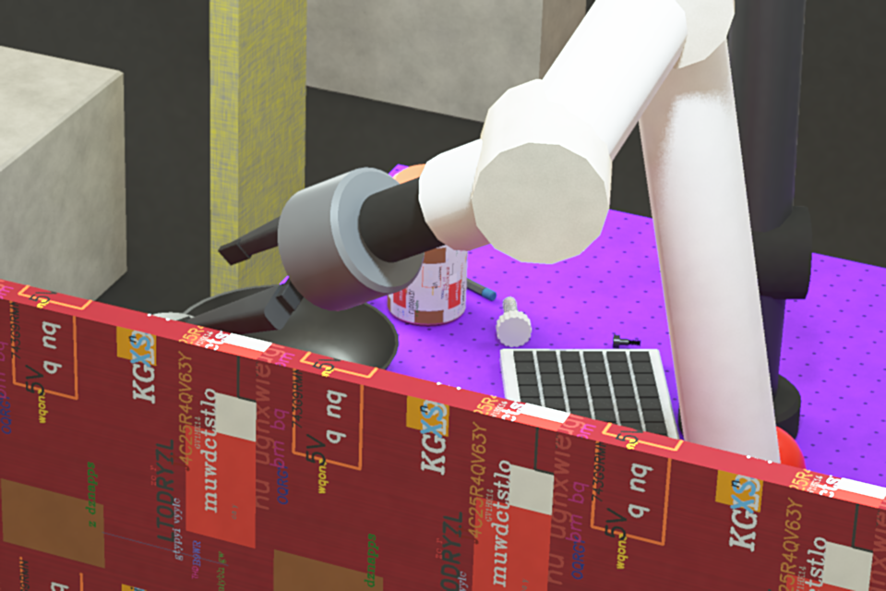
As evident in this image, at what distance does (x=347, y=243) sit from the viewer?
1777mm

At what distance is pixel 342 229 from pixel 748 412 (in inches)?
11.48

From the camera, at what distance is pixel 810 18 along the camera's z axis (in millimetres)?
5093

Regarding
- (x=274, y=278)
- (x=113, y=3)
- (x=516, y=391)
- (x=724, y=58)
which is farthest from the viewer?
(x=113, y=3)

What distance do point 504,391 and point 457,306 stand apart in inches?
4.81

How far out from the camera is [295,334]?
2.542m

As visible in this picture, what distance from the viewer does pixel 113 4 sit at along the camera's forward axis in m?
5.052

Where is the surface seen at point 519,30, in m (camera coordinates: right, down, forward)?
(0.113, -0.393, 4.604)

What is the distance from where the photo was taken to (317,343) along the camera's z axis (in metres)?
2.535

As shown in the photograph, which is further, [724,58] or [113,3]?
[113,3]

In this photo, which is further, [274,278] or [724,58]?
[274,278]

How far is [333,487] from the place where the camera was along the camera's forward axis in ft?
5.664

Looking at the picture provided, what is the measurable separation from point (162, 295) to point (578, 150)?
257.1 cm

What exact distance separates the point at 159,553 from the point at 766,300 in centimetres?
71.8

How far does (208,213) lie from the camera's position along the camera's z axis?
4408 millimetres

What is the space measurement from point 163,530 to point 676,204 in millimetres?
356

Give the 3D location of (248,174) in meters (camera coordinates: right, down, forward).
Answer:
(-0.249, -0.154, 3.971)

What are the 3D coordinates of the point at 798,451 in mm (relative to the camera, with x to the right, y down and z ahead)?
(266, 116, 2315)

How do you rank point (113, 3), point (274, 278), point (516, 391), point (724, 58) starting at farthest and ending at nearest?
point (113, 3) > point (274, 278) > point (516, 391) > point (724, 58)

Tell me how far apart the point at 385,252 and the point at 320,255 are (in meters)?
0.037

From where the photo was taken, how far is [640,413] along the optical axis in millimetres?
2442

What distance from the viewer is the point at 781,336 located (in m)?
2.403
